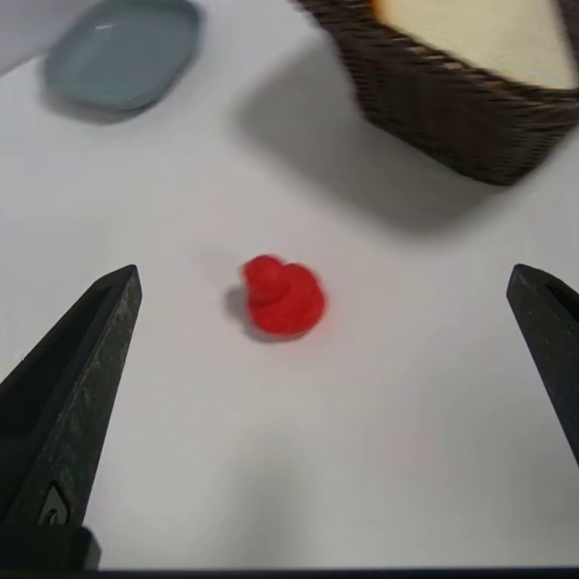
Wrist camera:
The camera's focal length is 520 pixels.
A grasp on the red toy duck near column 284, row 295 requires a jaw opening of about 4.6 cm.
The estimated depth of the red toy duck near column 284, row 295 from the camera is 29.9 cm.
